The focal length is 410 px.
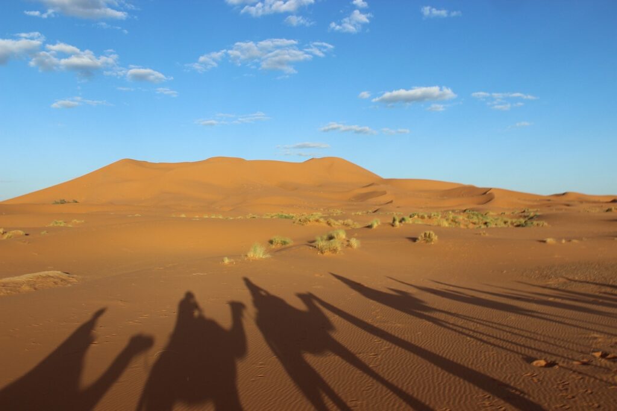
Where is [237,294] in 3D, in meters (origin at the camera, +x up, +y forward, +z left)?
(-1.96, 9.03, 1.56)

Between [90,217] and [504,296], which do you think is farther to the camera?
[90,217]

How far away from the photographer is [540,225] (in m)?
26.4

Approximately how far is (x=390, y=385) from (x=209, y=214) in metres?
38.6

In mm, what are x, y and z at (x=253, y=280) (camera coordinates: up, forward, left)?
(-1939, 10664, 1409)

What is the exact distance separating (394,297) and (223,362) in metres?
5.16

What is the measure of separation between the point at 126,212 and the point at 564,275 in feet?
133

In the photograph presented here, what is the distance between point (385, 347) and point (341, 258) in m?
9.29

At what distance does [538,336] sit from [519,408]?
99.7 inches

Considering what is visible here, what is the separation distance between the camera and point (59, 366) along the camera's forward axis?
4906mm

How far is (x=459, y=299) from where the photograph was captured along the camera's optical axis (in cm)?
898

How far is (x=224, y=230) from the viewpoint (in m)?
23.0

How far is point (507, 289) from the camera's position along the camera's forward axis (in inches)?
412

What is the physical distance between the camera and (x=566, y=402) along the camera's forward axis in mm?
3830

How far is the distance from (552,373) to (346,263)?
32.6ft

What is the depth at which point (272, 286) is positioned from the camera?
10.0 meters

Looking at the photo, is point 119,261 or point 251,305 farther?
point 119,261

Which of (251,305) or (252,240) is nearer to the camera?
(251,305)

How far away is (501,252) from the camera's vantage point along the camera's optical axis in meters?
15.9

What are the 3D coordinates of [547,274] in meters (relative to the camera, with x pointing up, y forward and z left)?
(-2.03, 12.13, -7.03)

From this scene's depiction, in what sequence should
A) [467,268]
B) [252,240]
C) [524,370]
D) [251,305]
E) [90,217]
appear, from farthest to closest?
[90,217] > [252,240] > [467,268] > [251,305] > [524,370]

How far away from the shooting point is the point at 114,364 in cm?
505

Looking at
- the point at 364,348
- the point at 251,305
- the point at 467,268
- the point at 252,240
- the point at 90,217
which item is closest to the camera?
the point at 364,348
